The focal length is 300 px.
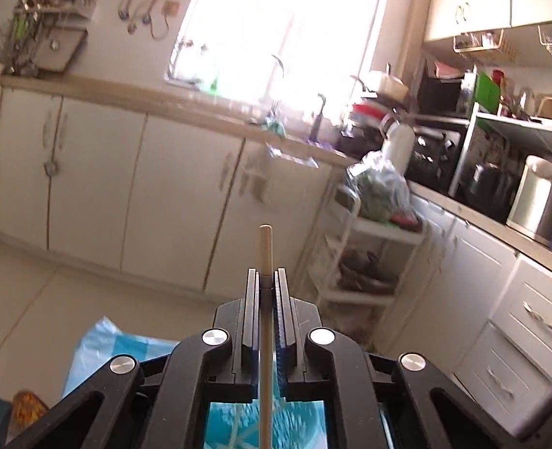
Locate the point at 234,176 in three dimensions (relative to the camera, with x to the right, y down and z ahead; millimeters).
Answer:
(-153, -176, 1083)

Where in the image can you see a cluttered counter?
(504, 189)

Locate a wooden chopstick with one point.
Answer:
[265,246]

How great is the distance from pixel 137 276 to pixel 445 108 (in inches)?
67.91

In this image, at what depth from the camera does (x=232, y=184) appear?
42.98 inches

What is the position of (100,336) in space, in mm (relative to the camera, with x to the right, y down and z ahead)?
(-284, 190, 404)

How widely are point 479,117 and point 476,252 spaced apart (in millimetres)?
653

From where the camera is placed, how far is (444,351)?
2.792ft

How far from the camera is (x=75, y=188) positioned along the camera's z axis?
967 millimetres

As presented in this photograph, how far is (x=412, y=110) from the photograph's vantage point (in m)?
1.417

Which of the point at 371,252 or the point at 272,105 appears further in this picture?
the point at 272,105

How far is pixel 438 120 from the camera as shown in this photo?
1275 mm

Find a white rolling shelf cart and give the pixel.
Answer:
[365, 255]

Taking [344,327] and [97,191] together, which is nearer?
[97,191]

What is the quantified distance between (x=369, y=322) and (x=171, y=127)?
1130mm

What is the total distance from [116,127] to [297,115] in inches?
40.42

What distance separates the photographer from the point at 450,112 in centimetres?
127.2

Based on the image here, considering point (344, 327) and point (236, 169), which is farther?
point (344, 327)

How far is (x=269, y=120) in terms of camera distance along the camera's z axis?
4.705 feet

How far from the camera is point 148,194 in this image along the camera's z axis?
104.4 centimetres
